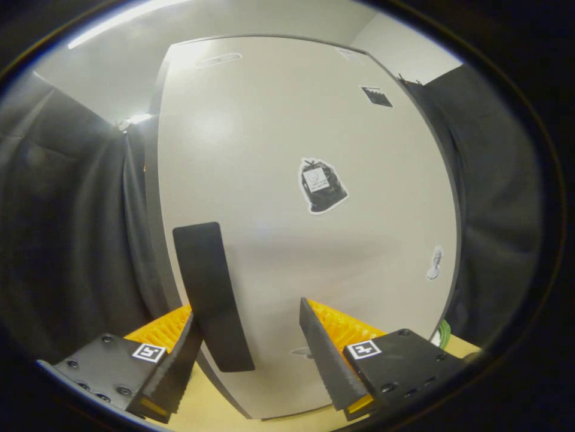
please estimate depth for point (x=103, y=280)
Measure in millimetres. 448
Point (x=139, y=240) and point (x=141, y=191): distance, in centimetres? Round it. 26
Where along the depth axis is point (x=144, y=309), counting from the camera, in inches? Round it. 23
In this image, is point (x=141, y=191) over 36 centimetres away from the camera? Yes
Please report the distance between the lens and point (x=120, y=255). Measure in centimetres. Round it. 57
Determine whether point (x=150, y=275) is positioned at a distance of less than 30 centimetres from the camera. No
